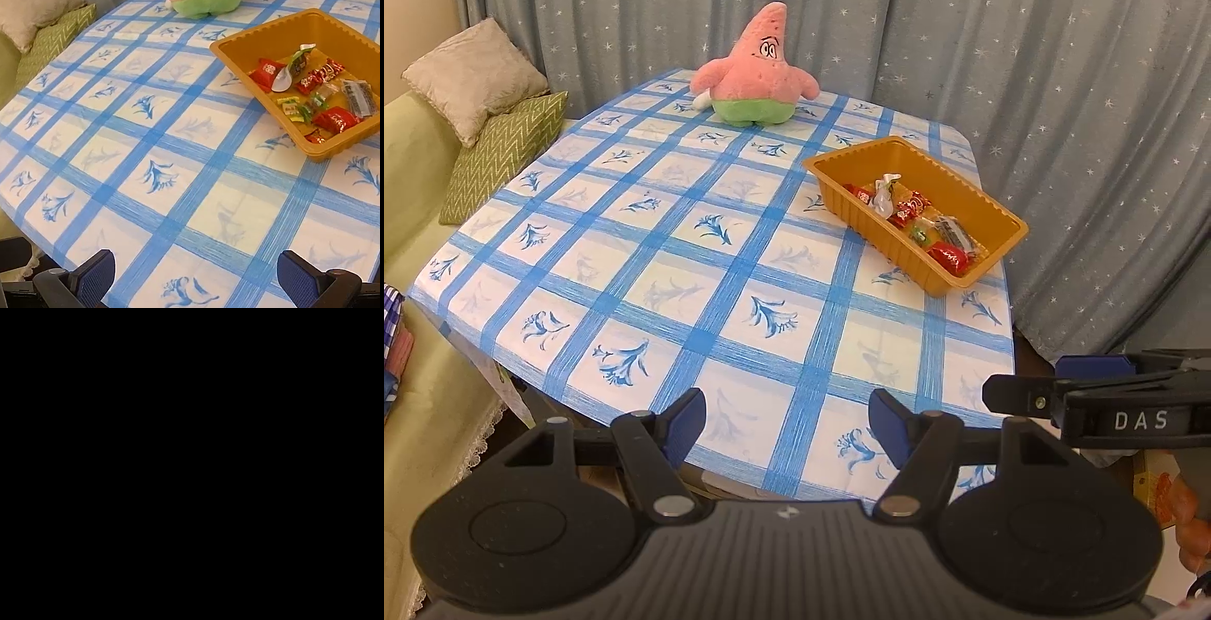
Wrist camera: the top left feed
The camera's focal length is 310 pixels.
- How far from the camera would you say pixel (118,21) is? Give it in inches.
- 32 inches
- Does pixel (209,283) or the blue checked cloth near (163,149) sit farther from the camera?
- the blue checked cloth near (163,149)
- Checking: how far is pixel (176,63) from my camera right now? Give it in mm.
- 589 millimetres
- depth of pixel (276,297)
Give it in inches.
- 11 inches
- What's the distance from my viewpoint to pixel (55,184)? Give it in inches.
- 18 inches
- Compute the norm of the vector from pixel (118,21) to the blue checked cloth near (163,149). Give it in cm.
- 53 centimetres
